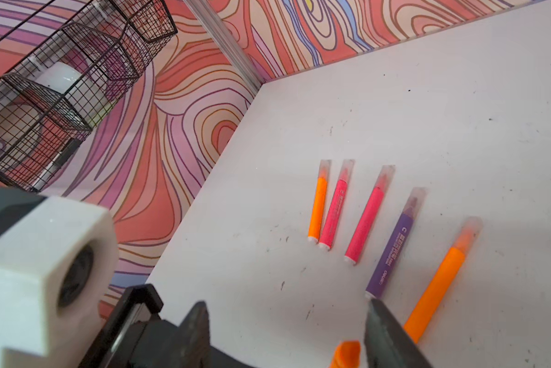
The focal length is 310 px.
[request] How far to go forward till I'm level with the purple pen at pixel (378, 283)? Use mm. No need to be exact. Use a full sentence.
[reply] The gripper's remaining advance to be level with the purple pen at pixel (378, 283) is 174 millimeters.
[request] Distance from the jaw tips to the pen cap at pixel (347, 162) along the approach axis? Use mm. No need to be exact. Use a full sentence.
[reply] Moving straight along its axis, the tool tip reaches the level of the pen cap at pixel (347, 162) after 362 millimeters.
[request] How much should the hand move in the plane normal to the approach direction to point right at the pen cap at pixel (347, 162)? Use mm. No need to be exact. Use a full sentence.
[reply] In the tool frame, pointing the fingers straight at the pen cap at pixel (347, 162) calls for a shift of 95 millimeters right and 160 millimeters down.
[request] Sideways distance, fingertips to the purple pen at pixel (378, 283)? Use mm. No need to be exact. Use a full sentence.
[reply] To line the gripper up with the purple pen at pixel (378, 283), it needs to move 100 millimeters right.
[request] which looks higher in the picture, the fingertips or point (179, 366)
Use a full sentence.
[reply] In the picture, the fingertips appear higher than point (179, 366).
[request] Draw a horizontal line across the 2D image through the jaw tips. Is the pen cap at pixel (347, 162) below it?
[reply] No.
